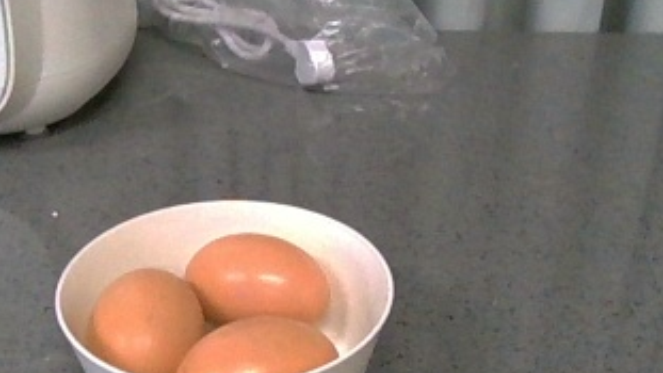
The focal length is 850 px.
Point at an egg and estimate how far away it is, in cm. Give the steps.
Position in the image: (259, 348)
Edge pixels: (179, 363), (326, 338)
Size in the image = √((326 - 179)² + (363 - 338)²) = 149 px
Physical size ≈ 5.0 cm
Distance from the camera = focal length · physical size / size in the image = 850 · 5.0 / 149 = 28.5 cm
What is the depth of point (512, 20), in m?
0.738
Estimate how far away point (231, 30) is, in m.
0.658
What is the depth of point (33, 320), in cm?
36.2
